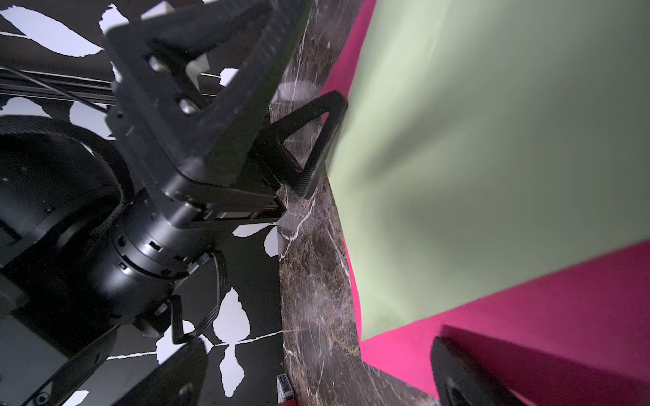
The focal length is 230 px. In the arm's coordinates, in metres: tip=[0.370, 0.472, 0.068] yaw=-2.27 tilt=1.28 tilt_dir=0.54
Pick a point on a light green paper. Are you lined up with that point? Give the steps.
Light green paper: at (488, 165)
Going straight down, the gripper lands at: (417, 318)
Offset right in the image ≈ 0.025 m
Offset up in the image ≈ 0.067 m
Image right, in the arm's axes = (cos(yaw), sin(yaw)) = (cos(-2.27), sin(-2.27)) = (-0.644, -0.765)
Image up, in the arm's axes = (-sin(yaw), cos(yaw)) = (0.765, -0.644)
Move = offset right × image right + offset up × image up = 0.025 × (-0.644, -0.765) + 0.067 × (0.765, -0.644) = (0.035, -0.062) m
Goal = tip + move = (0.370, 0.472) + (0.035, -0.062) = (0.405, 0.410) m
Length of the move = √(0.035² + (-0.062)²) = 0.071 m
Lined up (within 0.02 m)? 0.071 ≥ 0.02, so no
